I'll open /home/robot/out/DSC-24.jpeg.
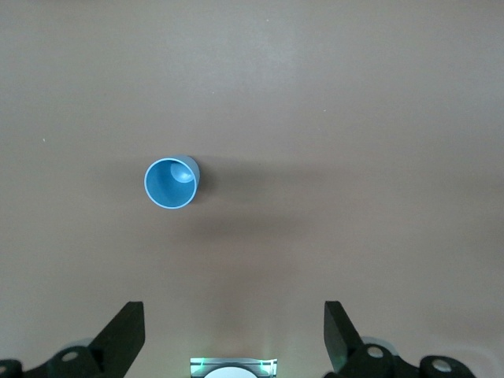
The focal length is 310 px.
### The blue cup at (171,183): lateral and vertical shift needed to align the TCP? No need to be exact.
14 cm to the left, 5 cm up

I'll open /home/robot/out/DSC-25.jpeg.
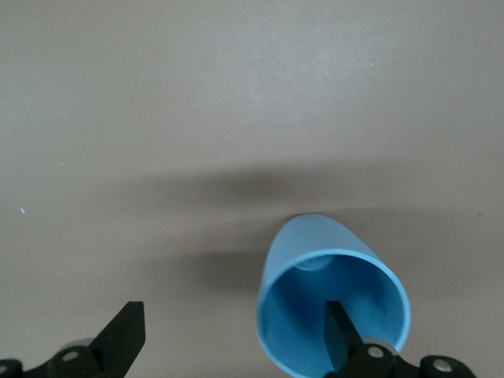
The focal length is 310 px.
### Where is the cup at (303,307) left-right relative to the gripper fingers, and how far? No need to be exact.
4 cm to the right

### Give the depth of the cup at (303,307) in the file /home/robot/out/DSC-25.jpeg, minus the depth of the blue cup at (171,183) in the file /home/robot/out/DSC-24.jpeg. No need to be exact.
-32 cm

